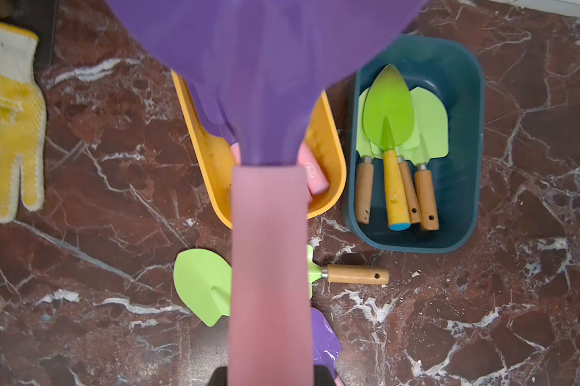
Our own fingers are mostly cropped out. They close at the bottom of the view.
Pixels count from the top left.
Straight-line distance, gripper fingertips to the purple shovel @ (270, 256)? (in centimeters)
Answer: 5.1 cm
